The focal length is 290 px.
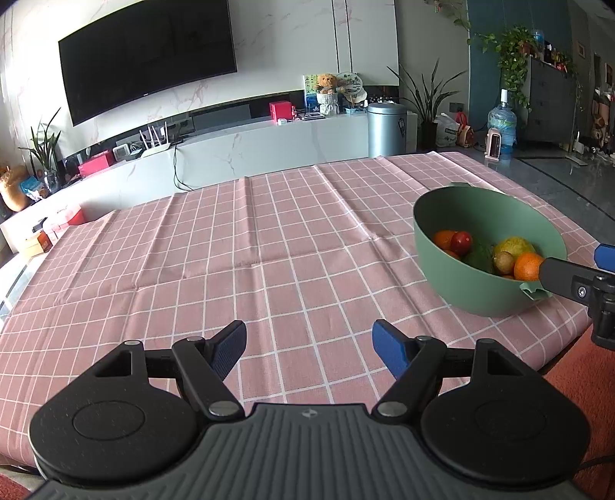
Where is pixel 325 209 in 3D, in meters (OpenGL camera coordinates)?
(0.028, 0.081, -0.491)

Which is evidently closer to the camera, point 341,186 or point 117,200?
point 341,186

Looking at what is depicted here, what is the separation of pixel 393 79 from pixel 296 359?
7.357 feet

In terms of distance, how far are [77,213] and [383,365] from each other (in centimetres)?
209.3

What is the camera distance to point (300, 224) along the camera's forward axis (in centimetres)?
46.3

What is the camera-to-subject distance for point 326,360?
0.260m

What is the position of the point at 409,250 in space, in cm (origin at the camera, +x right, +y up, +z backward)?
(13.9, 0.9, -38.0)

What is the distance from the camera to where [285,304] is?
1.063ft

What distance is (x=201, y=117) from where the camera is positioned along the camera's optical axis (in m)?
1.731

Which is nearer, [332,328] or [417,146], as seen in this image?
[332,328]

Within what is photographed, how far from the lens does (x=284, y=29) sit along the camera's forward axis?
1462 mm

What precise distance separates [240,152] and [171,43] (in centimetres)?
90.3

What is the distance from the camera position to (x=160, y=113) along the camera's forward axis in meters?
1.593

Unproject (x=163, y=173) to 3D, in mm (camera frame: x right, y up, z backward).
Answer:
(-923, 530, -1608)

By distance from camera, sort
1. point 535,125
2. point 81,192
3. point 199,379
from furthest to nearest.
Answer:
1. point 535,125
2. point 81,192
3. point 199,379

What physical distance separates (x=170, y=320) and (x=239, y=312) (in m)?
0.090

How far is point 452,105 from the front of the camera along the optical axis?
2.056 m

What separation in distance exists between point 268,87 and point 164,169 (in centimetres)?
88.0

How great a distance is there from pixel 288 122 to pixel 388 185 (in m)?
1.364

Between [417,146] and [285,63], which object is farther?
[417,146]

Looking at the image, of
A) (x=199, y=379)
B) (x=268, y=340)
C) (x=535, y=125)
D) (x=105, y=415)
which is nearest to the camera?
(x=105, y=415)

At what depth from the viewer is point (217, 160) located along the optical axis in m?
1.672

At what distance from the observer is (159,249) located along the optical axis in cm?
44.6
